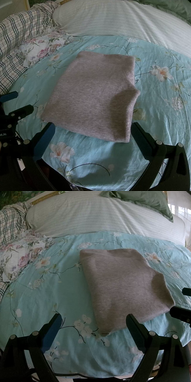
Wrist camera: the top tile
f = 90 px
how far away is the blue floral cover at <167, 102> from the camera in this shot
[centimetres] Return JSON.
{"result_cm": 19.2}
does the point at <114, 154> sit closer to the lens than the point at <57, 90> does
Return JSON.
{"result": true}
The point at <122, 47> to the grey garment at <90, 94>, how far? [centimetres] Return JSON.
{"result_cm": 35.1}
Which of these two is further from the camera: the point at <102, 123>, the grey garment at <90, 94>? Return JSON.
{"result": "grey garment at <90, 94>"}
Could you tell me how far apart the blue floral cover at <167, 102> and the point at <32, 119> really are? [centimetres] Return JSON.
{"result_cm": 39.7}
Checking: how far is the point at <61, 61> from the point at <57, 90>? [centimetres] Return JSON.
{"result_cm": 26.9}
